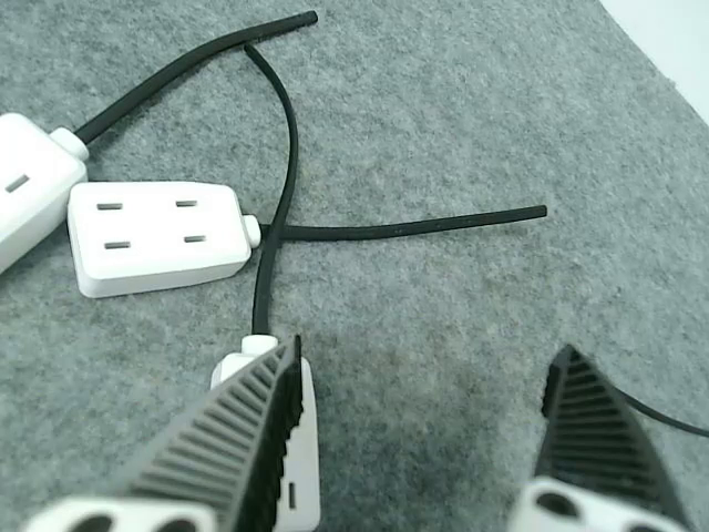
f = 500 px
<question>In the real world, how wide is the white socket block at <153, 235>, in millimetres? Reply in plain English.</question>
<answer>The white socket block at <153, 235>: about 32 mm.</answer>
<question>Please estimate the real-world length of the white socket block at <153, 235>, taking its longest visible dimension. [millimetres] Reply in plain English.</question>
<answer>I'd put the white socket block at <153, 235> at 56 mm.</answer>
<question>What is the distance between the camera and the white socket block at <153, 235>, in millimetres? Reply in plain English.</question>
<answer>145 mm or so.</answer>
